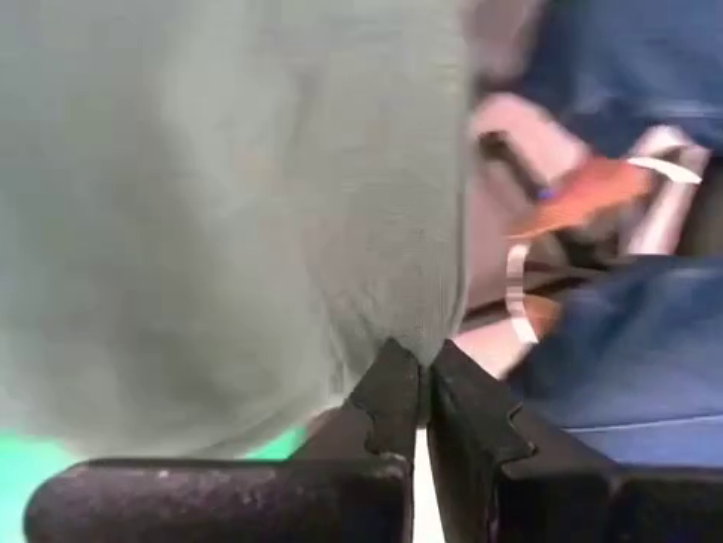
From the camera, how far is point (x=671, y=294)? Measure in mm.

I'd say 392 mm.

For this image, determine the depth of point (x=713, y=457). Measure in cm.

Looks like 33.8 cm.

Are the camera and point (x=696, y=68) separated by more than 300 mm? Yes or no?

Yes

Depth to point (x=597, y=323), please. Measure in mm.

Maybe 404 mm.

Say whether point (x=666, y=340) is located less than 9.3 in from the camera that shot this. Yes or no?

No

